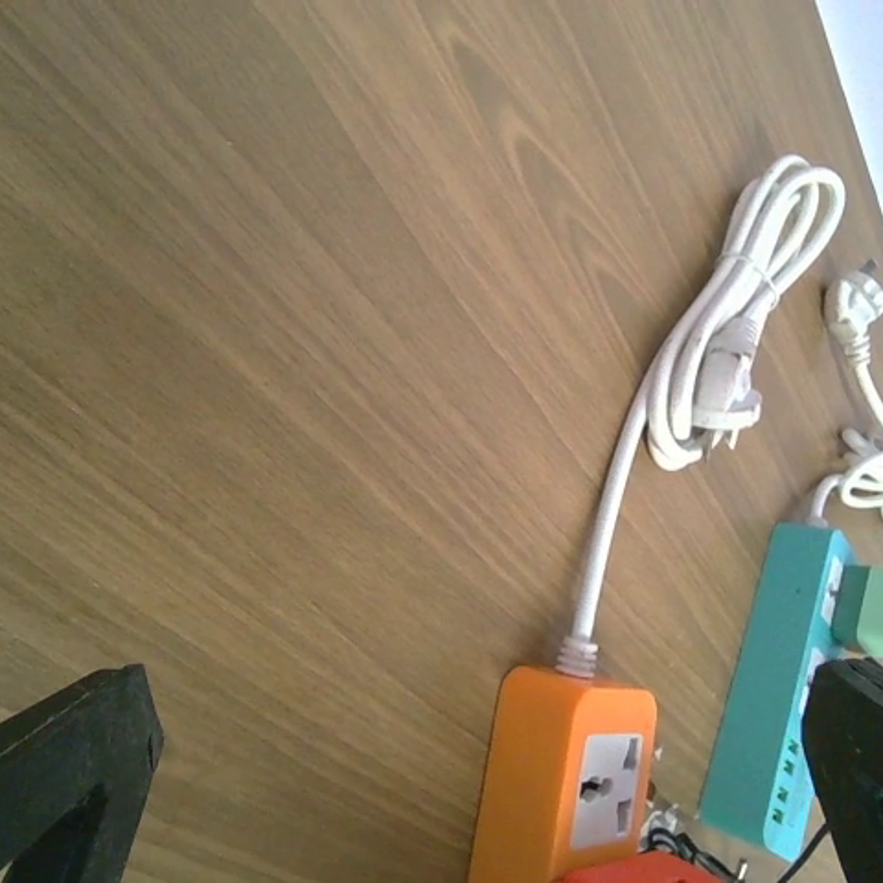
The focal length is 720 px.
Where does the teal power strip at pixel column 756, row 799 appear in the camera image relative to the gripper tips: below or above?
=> Below
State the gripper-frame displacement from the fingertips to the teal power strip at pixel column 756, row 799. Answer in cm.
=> Right by 12.5 centimeters, down by 20.5 centimeters, forward by 14.9 centimeters
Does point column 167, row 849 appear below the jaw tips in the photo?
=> Yes
